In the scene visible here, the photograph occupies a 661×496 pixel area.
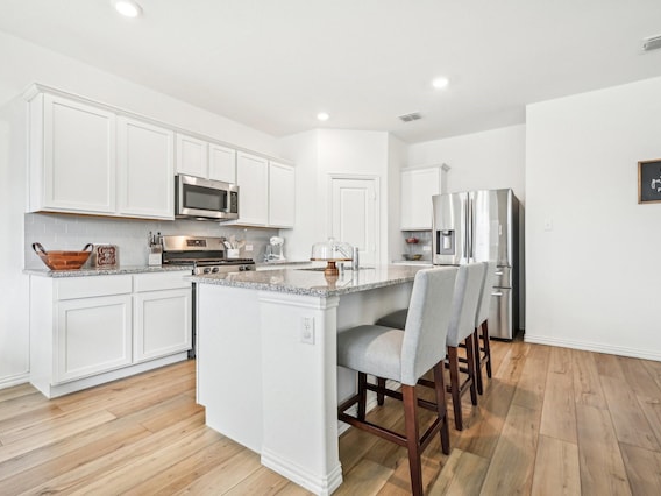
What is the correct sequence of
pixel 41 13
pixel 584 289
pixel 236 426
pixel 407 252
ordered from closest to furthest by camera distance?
pixel 236 426 < pixel 41 13 < pixel 584 289 < pixel 407 252

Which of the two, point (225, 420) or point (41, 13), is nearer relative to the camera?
point (225, 420)

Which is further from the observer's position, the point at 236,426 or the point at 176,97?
the point at 176,97

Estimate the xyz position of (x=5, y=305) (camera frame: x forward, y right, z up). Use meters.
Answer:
(2.50, -2.45, -0.43)

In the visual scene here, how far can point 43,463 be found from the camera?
5.27 feet

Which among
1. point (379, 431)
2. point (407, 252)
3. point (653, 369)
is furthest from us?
point (407, 252)

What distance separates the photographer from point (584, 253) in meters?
3.56

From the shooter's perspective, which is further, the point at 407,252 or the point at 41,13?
the point at 407,252

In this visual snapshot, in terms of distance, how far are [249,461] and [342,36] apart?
2.86 metres

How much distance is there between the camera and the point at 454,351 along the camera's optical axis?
1.95 m

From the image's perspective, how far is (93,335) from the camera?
2.47m

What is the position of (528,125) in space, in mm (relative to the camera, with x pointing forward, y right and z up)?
(3867, 2201, 1364)

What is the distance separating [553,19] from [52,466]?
3991 mm

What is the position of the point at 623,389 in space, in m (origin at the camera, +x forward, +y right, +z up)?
(2.56, 2.14, -1.03)

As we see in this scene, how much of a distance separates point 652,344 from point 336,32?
393 centimetres

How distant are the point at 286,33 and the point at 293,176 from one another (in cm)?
231

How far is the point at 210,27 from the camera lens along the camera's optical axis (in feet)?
8.06

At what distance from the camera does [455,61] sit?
298 cm

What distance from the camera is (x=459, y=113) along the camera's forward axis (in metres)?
4.11

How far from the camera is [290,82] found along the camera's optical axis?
3326 millimetres

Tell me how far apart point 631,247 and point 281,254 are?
3796 mm

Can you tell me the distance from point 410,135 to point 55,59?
4020mm

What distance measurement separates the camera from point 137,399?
7.56 feet
